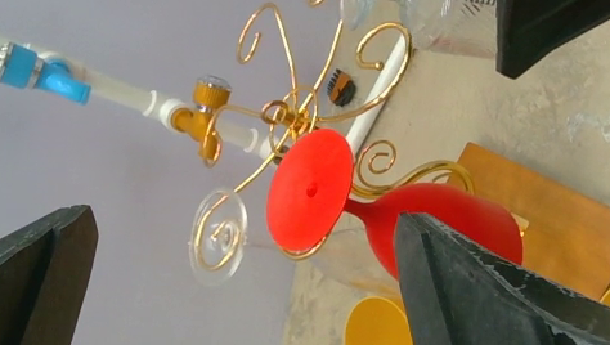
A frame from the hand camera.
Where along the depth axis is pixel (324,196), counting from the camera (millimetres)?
316

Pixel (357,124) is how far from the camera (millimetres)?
818

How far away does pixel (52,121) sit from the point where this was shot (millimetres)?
664

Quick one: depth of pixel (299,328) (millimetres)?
824

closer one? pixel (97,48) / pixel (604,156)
pixel (604,156)

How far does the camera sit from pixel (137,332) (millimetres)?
723

